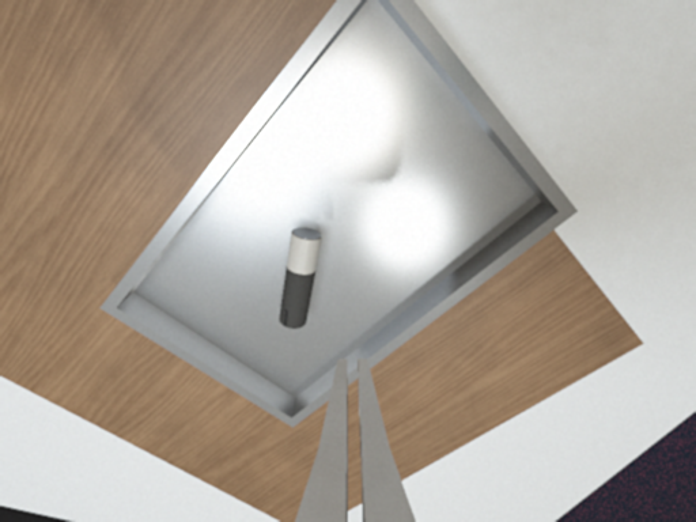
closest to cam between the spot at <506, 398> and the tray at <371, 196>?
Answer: The tray at <371, 196>.
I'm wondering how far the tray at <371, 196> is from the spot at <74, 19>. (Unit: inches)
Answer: 5.2 in.
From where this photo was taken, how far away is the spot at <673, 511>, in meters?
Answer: 1.709 m.
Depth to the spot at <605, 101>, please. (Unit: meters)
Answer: 0.144 m.
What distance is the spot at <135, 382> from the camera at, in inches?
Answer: 8.5 in.
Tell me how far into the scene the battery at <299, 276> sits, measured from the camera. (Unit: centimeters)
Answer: 16.2 cm.
